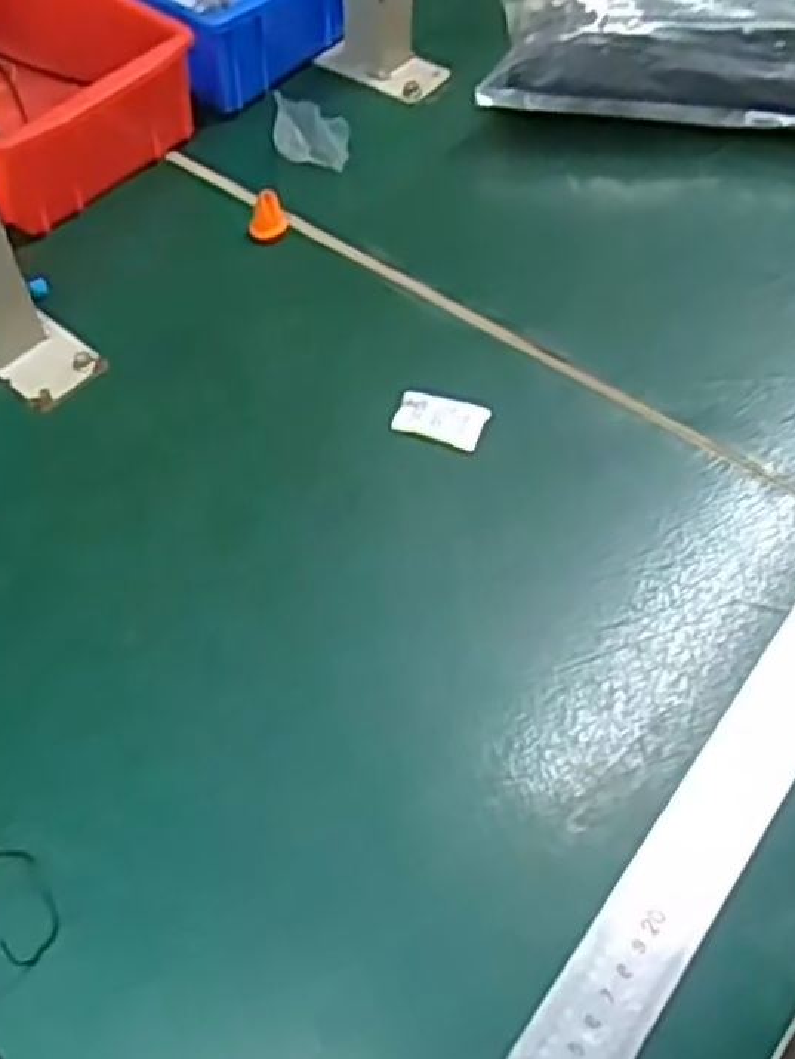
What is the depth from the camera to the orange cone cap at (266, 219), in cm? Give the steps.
Opposite edges: (268, 188), (268, 243)
Actual span parallel to the image plane ≈ 2.9 cm
Apparent span = 243 − 188 = 55 px
Focal length ≈ 1110 px
Distance from the camera = focal length × actual span / apparent span = 1110 × 2.9 / 55 = 58.5 cm
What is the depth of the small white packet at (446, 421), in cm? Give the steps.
Opposite edges: (398, 407), (482, 432)
Actual span parallel to the image plane ≈ 4.0 cm
Apparent span = √((482 − 398)² + (432 − 407)²) = 88 px
Distance from the camera = focal length × actual span / apparent span = 1110 × 4.0 / 88 = 50.5 cm
